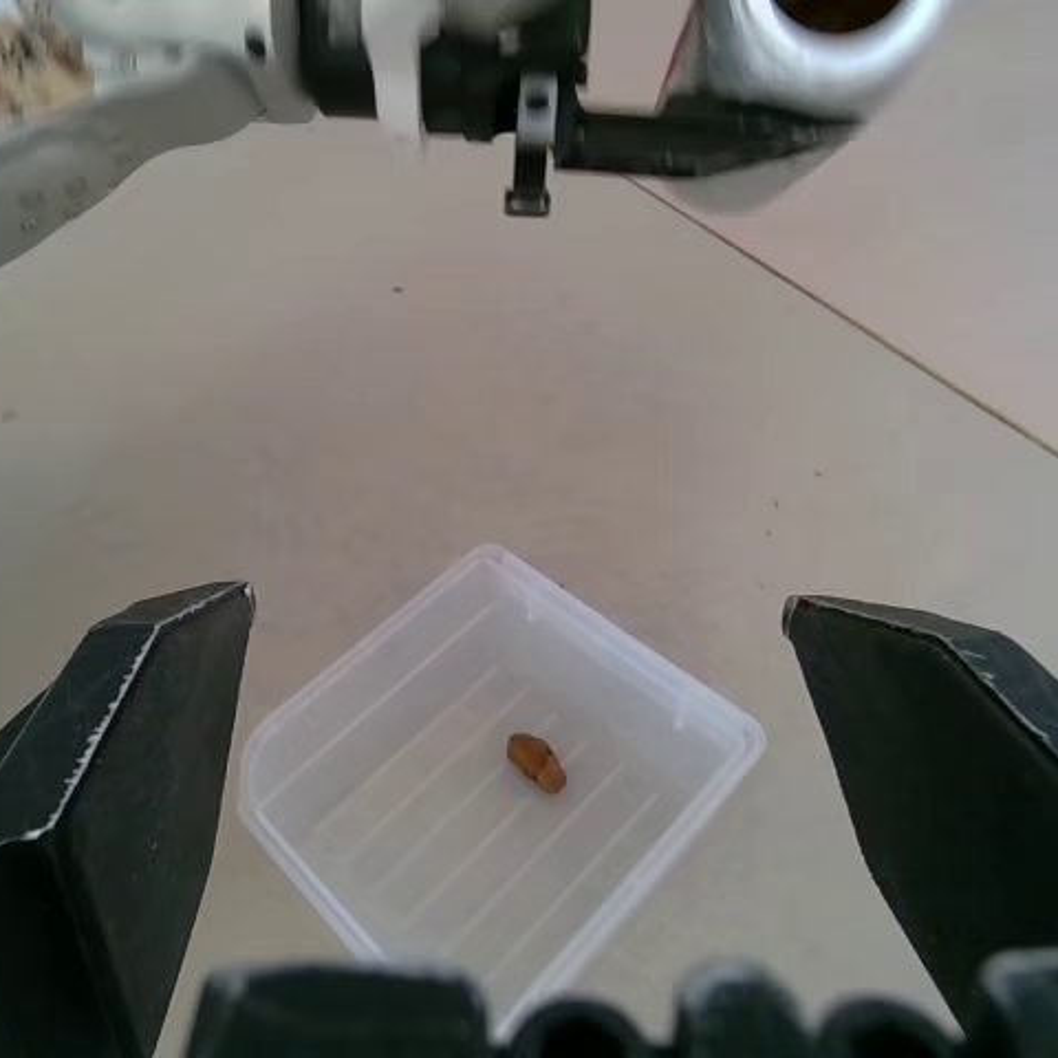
To grasp the box, what opening width is needed in centimeters? Roughly is fine. Just the number.
Answer:
12
